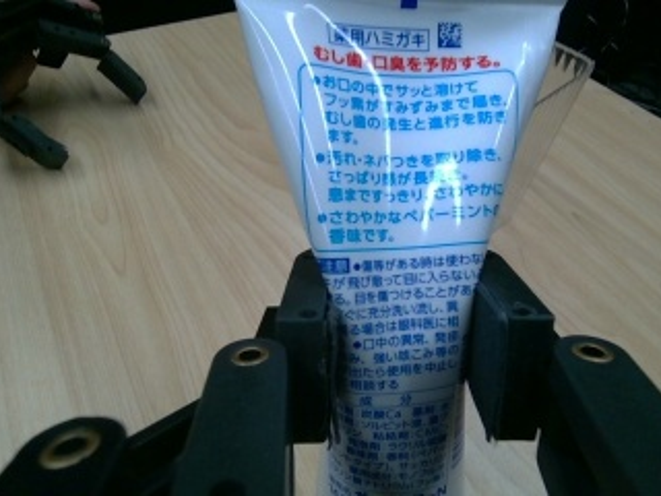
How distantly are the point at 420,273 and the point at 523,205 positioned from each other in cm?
28.2

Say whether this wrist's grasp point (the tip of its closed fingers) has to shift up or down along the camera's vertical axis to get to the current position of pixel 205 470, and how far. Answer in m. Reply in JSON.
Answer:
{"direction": "down", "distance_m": 0.017}

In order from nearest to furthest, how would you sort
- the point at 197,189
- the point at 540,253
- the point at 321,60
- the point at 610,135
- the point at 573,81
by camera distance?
the point at 321,60
the point at 573,81
the point at 540,253
the point at 197,189
the point at 610,135

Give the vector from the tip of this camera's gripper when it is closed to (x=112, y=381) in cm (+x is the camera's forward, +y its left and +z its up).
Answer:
(12.5, 12.7, -6.2)

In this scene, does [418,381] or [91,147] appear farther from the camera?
[91,147]

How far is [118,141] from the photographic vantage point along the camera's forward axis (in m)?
0.362

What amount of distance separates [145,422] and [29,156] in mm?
215

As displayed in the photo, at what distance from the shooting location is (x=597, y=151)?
0.373 meters

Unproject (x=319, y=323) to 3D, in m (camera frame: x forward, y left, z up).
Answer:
(0.072, 0.002, -0.012)

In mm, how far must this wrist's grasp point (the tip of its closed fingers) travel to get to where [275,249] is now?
190

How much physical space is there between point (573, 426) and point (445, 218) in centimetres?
3.7

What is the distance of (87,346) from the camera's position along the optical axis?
0.248 meters

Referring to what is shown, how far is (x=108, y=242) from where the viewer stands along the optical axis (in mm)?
296

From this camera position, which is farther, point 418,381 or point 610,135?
point 610,135

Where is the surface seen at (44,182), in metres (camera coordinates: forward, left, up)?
(0.330, 0.202, 0.046)

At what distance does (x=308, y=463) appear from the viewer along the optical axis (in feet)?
0.691

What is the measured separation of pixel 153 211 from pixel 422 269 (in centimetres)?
27.3

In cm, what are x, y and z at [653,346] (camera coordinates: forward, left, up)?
(25.2, -19.1, -5.8)

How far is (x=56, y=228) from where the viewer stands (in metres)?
0.303

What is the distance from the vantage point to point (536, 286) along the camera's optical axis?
11.00 inches

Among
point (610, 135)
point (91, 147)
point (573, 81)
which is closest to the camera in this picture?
point (573, 81)

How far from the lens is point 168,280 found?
0.911ft

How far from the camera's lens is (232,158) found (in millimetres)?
352

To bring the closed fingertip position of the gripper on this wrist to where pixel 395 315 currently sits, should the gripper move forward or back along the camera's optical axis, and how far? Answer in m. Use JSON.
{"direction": "back", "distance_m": 0.032}

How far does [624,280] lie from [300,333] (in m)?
0.291

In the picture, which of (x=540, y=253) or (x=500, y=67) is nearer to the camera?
(x=500, y=67)
